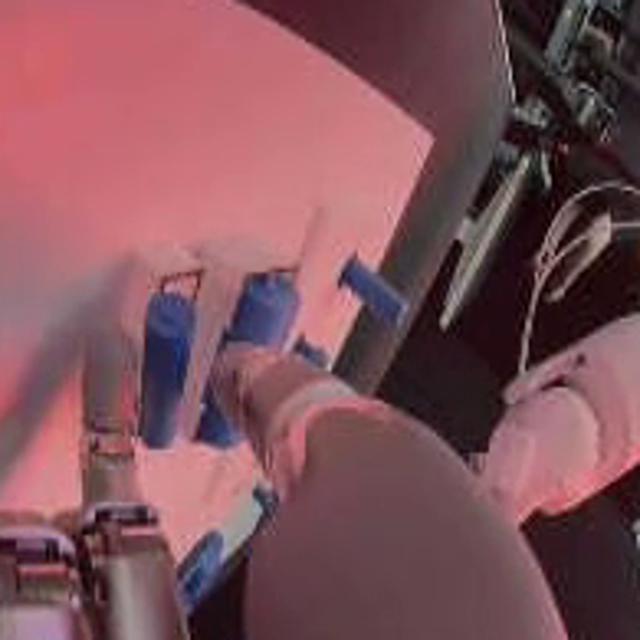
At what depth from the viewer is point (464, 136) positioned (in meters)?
0.459

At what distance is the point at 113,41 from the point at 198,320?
77 mm

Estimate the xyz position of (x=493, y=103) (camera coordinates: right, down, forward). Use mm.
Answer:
(216, -214, 528)

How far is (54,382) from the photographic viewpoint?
0.116 meters

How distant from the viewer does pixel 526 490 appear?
0.371 m

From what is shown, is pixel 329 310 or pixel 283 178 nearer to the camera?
pixel 283 178

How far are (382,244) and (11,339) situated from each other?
301 mm

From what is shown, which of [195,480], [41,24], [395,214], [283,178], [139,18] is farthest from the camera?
[395,214]

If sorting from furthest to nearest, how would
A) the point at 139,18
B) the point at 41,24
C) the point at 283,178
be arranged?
the point at 283,178, the point at 139,18, the point at 41,24

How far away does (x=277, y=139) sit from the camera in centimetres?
16.8

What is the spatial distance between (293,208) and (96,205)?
0.361ft

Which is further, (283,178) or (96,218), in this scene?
(283,178)

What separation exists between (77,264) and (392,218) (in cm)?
27.7

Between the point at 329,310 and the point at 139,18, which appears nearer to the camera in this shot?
the point at 139,18

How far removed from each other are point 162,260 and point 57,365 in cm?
4.1

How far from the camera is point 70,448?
0.135m

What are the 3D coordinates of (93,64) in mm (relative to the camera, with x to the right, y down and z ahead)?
(-47, -49, 88)

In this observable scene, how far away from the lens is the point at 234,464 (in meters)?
0.293

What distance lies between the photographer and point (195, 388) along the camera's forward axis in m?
0.162

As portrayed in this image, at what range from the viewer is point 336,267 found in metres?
0.282

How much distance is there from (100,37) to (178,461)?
173 mm

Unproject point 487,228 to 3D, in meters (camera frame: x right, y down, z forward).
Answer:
(0.650, -0.300, 1.727)

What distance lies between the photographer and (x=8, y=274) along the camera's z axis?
0.288ft
